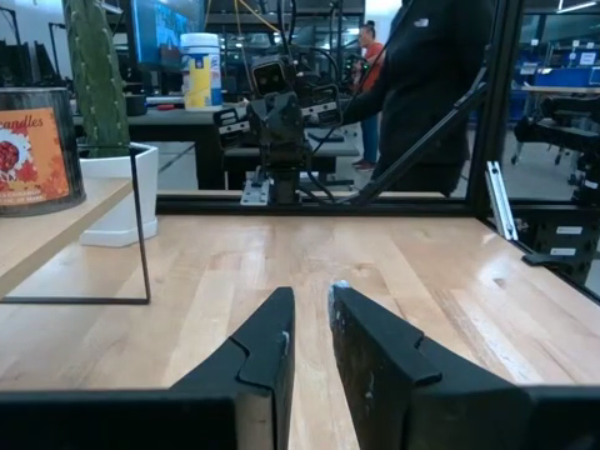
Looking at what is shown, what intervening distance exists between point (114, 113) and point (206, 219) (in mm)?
242

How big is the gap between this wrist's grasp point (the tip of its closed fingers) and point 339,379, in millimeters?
267

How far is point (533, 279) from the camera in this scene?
1.795ft

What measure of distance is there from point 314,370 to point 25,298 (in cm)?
35.1

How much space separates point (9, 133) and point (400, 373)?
1.007ft

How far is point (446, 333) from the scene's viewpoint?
1.389 ft

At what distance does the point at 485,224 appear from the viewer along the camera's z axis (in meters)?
0.75

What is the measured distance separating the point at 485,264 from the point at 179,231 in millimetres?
474

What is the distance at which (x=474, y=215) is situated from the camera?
2.593ft

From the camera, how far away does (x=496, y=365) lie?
377 mm

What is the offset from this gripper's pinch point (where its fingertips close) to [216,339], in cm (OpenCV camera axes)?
(-8.5, 9.3, 28.6)

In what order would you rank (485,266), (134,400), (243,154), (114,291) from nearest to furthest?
(134,400) → (114,291) → (485,266) → (243,154)

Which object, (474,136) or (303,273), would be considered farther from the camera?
(474,136)

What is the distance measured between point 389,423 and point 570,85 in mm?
6053

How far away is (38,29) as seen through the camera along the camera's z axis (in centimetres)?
476.4

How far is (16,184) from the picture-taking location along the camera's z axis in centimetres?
27.5

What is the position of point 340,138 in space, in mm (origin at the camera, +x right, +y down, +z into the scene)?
(113, -248, 1171)

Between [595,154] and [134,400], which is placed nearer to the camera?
[134,400]

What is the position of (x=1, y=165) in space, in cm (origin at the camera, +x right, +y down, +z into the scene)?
(-21.0, -4.2, 26.8)

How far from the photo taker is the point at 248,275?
530 mm

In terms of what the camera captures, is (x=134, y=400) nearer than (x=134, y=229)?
Yes

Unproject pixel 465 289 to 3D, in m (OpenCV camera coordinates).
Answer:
(0.204, 0.080, 0.514)

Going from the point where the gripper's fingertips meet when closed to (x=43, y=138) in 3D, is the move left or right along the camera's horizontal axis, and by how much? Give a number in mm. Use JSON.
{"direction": "left", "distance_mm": 188}

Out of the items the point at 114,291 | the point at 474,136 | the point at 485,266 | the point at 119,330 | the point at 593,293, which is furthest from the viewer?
the point at 474,136

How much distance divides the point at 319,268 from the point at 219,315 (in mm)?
172

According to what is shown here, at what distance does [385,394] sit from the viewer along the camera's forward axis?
70 mm

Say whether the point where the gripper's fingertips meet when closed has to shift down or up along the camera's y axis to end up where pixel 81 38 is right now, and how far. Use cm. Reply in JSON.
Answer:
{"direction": "up", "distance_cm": 27.4}
